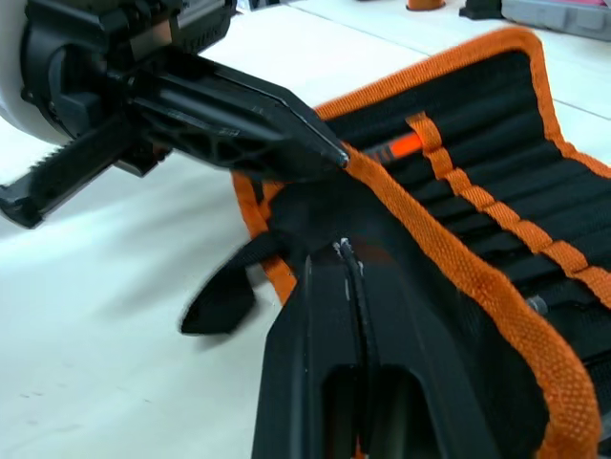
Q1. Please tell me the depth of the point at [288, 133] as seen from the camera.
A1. 4.5 inches

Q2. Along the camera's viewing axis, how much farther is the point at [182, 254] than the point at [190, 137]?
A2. 2.1 inches

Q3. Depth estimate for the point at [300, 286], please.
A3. 2.8 inches

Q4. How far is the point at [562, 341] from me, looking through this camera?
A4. 4.0 inches

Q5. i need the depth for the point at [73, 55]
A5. 4.5 inches

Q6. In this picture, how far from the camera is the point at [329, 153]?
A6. 4.6 inches

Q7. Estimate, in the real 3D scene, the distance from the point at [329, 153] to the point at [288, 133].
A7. 0.6 inches

